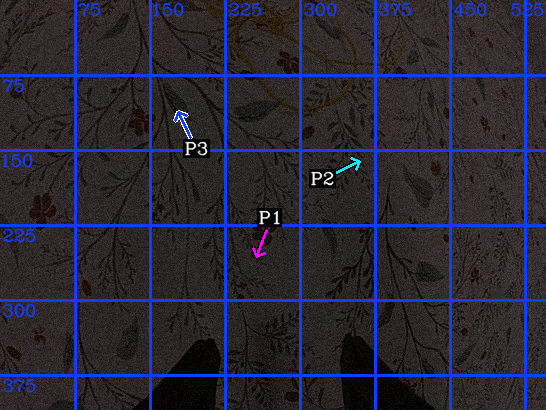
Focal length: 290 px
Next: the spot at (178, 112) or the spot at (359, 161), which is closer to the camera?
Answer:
The spot at (178, 112)
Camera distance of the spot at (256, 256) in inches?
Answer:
6 in
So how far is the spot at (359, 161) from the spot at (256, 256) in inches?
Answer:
3 in
